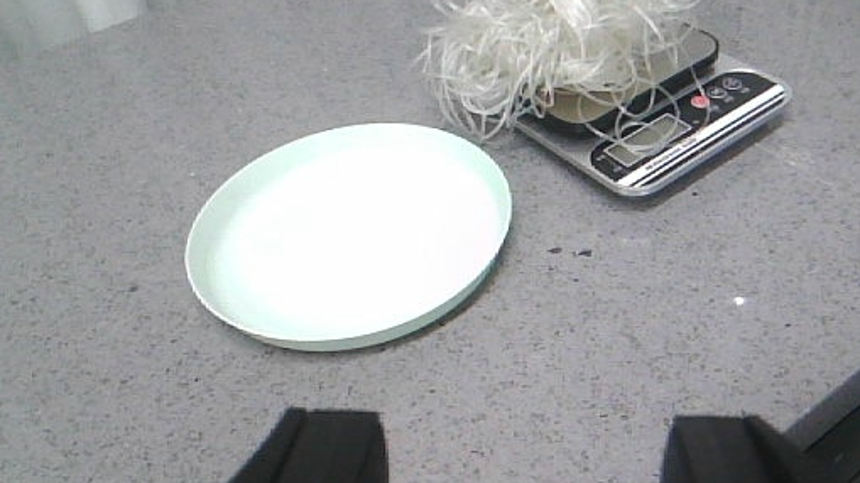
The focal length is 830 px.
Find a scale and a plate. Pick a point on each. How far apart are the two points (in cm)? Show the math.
Scale: at (637, 141), depth ≈ 49.7 cm
Plate: at (355, 233), depth ≈ 48.7 cm
Offset in the image plane ≈ 17.7 cm
Depth offset = 49.7 - 48.7 = 1.0 cm
Total distance = sqrt(offset in the image plane^2 + depth offset^2) = sqrt(17.7^2 + 1.0^2) = 17.7 cm
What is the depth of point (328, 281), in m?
0.460
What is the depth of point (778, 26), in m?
0.621
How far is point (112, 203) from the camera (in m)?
0.536
